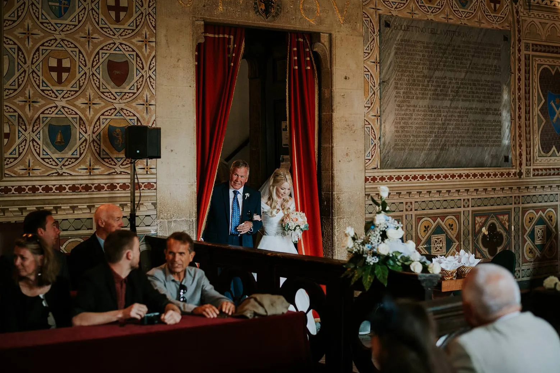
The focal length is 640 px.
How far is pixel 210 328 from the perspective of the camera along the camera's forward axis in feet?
11.3

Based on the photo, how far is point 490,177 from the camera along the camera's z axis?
29.1 feet

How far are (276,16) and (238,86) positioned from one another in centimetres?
344

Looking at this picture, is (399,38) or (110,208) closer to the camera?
(110,208)

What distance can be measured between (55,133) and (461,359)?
15.8 ft

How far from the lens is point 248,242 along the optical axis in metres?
6.83

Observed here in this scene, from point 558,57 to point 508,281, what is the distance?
8045 millimetres

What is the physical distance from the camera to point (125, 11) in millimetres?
6381

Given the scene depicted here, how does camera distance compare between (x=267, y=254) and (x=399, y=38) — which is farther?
(x=399, y=38)

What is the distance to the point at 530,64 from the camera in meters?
9.20

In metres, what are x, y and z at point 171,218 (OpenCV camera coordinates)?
(-1.11, 0.33, 6.59)

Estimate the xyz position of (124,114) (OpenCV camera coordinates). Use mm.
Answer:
(-1544, -720, 6380)

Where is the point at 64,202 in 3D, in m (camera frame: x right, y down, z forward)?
(-2.03, 0.15, 6.05)

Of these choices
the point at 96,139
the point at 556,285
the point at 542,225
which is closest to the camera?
the point at 556,285

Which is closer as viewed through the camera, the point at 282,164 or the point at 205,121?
the point at 205,121

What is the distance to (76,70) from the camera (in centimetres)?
615

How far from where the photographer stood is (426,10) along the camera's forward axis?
8.35m

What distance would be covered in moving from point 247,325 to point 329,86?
15.0 feet

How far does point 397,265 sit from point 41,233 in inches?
102

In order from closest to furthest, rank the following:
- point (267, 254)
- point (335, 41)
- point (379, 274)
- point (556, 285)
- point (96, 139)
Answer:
point (556, 285) < point (379, 274) < point (267, 254) < point (96, 139) < point (335, 41)

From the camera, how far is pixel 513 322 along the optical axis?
235 cm

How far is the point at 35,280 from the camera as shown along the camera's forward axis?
3660mm

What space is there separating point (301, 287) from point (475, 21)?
5543mm
